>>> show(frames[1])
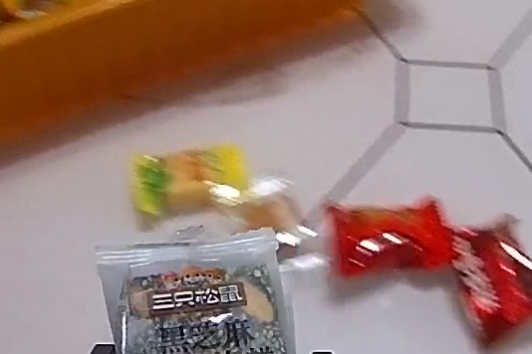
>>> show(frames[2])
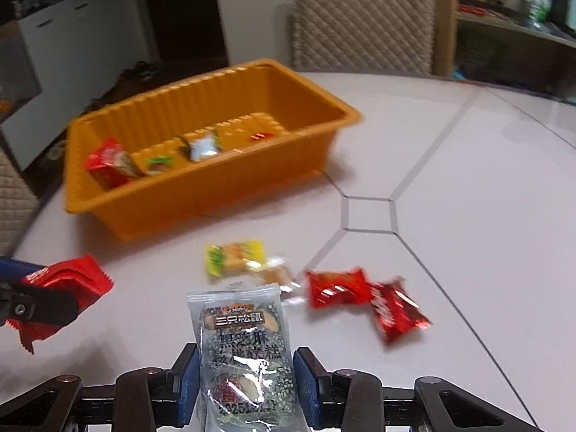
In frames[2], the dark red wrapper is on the right.
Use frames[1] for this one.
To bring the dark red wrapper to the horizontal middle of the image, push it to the left.
